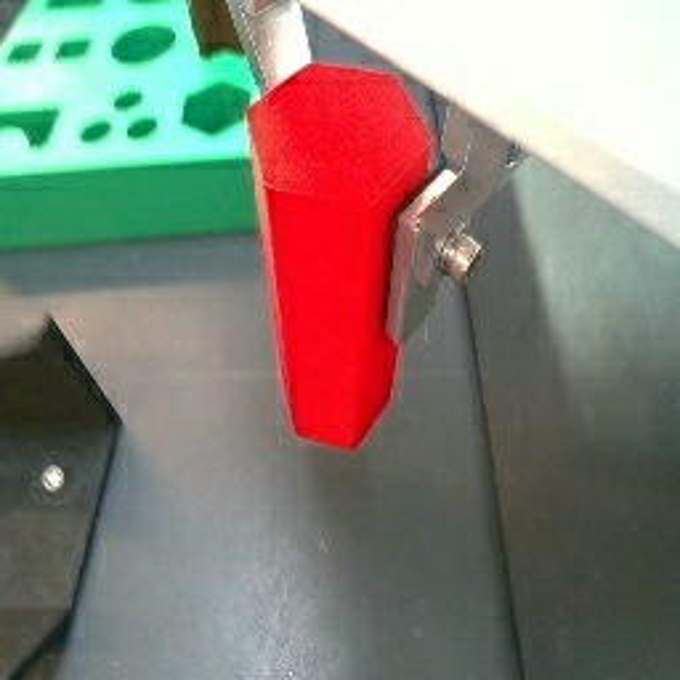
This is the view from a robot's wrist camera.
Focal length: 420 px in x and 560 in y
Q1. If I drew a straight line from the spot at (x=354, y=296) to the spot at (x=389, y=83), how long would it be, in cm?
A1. about 4.8 cm

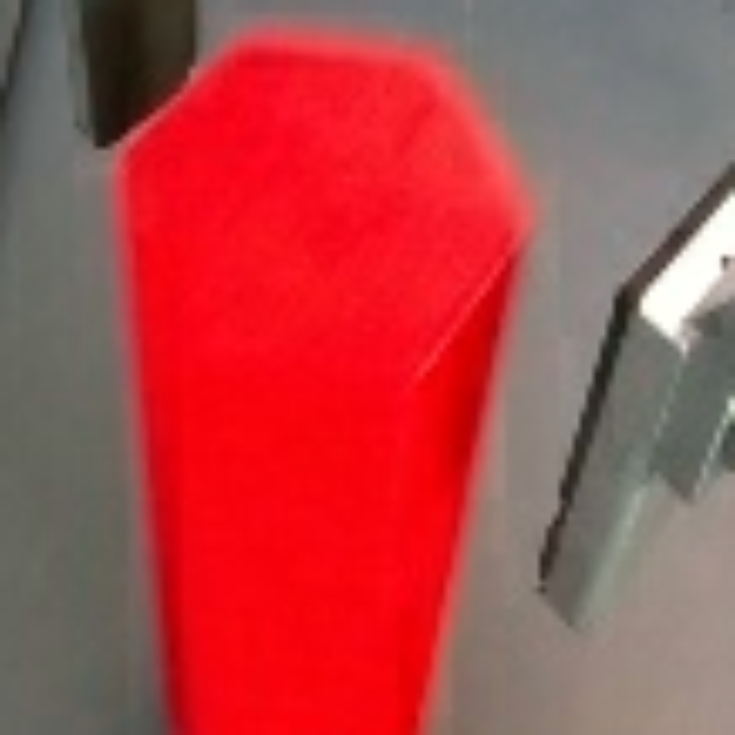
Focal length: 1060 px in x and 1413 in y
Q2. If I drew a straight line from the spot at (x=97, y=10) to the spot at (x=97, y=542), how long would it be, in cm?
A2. about 10.7 cm

